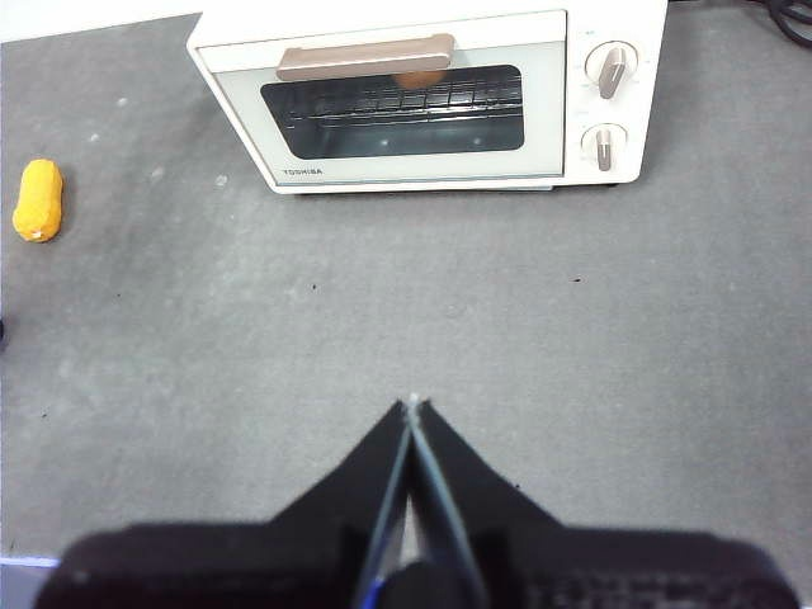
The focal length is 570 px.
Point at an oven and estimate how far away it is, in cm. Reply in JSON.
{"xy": [557, 114], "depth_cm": 47.0}
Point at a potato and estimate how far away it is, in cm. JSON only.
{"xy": [418, 78], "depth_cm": 46.1}
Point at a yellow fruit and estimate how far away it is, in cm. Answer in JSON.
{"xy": [38, 199], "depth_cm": 65.8}
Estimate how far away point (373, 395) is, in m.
0.488
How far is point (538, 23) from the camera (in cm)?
40.4
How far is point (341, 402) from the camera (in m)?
0.490
